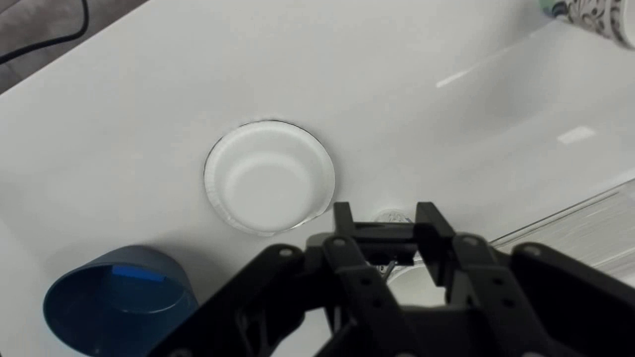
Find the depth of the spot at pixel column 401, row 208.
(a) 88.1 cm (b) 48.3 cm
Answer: (b)
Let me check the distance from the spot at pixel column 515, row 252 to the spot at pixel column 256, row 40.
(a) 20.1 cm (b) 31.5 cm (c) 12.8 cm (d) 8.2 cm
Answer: (b)
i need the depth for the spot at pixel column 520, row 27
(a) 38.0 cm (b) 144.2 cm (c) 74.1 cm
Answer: (a)
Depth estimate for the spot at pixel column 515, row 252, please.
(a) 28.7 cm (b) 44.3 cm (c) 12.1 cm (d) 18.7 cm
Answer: (c)
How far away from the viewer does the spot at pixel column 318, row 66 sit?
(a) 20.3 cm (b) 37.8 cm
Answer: (b)
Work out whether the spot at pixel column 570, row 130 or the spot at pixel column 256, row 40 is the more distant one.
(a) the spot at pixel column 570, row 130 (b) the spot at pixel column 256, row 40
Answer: (a)
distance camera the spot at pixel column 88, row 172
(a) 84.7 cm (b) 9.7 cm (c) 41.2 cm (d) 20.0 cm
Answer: (c)
